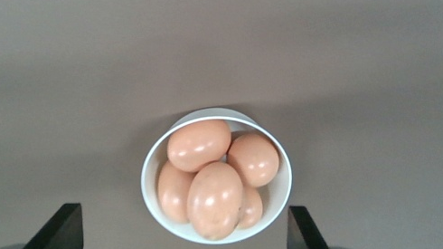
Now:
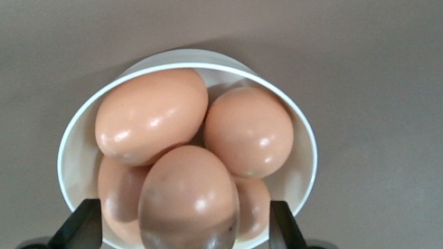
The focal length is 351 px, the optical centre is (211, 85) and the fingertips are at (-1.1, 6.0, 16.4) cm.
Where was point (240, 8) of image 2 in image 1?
[253, 87]
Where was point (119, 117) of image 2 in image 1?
[182, 143]
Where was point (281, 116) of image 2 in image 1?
[272, 151]
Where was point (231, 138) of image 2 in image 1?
[243, 161]
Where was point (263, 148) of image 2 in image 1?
[260, 168]
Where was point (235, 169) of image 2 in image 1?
[243, 179]
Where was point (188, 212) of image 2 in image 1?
[217, 199]
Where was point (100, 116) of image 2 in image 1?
[171, 142]
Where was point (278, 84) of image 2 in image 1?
[272, 132]
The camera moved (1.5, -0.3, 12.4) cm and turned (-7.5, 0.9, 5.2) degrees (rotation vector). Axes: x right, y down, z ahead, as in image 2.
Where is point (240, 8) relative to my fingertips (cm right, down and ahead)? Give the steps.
In image 1: (253, 87)
Lens distortion: small
Without the rotation = (253, 87) rotated by (7.5, -0.9, -5.2) degrees = (246, 37)
Parallax in y = 37 − 8 = 29 px
Pixels from centre = 37 − 85 = -48 px
Depth = (focal length × move down − pixels from centre × move ahead) / parallax = (351 × (-0.3) − (-48) × 12.4) / 29 = (-105.3 − (-595.2)) / 29 = 489.9 / 29 = 16.9 cm
Right of the camera = (x − centre x) × depth / focal length = (240 − 211) × 16.9 / 351 = 1.4 cm
Down from the camera = (y − centre y) × depth / focal length = (8 − 85) × 16.9 / 351 = -3.7 cm
Offset = (right, down, depth) − fingertips = (1.4, -3.7, 16.9) − (-1.1, 6.0, 16.4) = (2.5, -9.7, 0.5) cm
Between the fingers? no
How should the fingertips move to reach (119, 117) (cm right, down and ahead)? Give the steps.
In image 1: (182, 143)
Lens distortion: small
Without the rotation = (182, 143) rotated by (7.5, -0.9, -5.2) degrees = (180, 99)
Parallax in x = 180 − 119 = 61 px
Pixels from centre = 180 − 211 = -31 px
Depth = (focal length × move right − pixels from centre × move ahead) / parallax = (351 × 1.5 − (-31) × 12.4) / 61 = (526.5 − (-384.4)) / 61 = 910.9 / 61 = 14.9 cm
Right of the camera = (x − centre x) × depth / focal length = (119 − 211) × 14.9 / 351 = -3.9 cm
Down from the camera = (y − centre y) × depth / focal length = (117 − 85) × 14.9 / 351 = 1.4 cm
Offset = (right, down, depth) − fingertips = (-3.9, 1.4, 14.9) − (-1.1, 6.0, 16.4) = (-2.8, -4.6, -1.5) cm
Between the fingers? no
